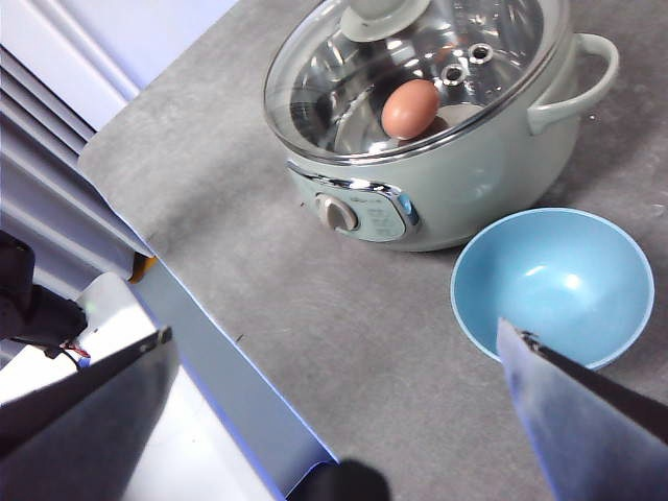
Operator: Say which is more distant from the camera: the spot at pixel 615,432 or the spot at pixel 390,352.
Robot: spot at pixel 390,352
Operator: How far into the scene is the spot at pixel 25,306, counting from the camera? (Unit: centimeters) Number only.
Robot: 48.3
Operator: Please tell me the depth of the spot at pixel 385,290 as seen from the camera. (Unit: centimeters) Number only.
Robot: 41.6
